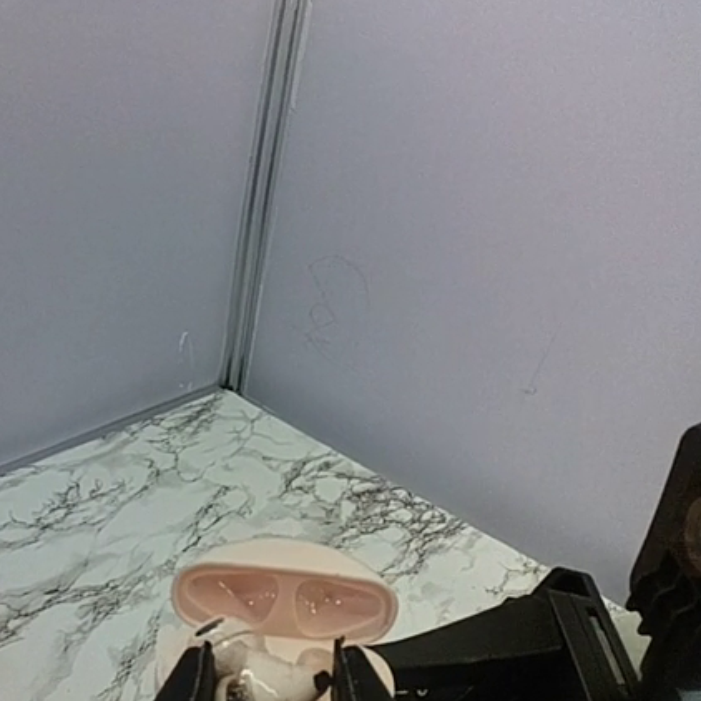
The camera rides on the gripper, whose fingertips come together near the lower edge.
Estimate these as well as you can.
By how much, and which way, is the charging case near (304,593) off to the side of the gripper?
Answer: Probably 6 mm right.
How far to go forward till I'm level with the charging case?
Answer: Roughly 20 mm ahead of the tips.
